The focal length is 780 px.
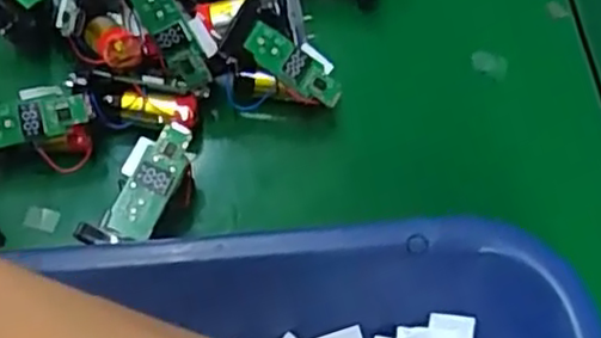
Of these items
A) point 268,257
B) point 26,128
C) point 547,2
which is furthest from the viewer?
point 547,2

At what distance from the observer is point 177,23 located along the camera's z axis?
11.09 inches

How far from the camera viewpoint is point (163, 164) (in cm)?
27.3

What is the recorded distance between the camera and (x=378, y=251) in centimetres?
25.6

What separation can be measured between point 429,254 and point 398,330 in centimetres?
3.2

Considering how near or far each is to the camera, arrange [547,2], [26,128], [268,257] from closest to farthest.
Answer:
1. [268,257]
2. [26,128]
3. [547,2]

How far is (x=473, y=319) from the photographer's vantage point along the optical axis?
0.270 meters

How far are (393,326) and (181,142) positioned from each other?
3.87 inches

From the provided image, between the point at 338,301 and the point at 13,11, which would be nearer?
the point at 338,301

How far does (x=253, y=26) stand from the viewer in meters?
0.292

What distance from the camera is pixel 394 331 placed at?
272mm

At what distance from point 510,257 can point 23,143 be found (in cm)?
17.7

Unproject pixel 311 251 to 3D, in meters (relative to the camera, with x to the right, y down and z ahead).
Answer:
(0.003, 0.027, 0.255)

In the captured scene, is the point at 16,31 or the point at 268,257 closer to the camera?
the point at 268,257

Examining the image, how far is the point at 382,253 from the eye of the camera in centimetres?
25.7

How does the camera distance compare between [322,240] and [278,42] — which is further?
[278,42]

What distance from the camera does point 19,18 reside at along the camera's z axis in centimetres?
30.5

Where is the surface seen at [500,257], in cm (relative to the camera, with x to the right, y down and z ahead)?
(6.5, 2.9, 25.6)

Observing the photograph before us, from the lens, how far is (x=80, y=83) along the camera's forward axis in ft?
0.934

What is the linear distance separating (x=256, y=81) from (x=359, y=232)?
8.2 centimetres

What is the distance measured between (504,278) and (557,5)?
0.146m

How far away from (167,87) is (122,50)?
0.022m

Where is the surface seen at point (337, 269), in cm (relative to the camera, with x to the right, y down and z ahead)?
(1.2, 3.3, 25.9)
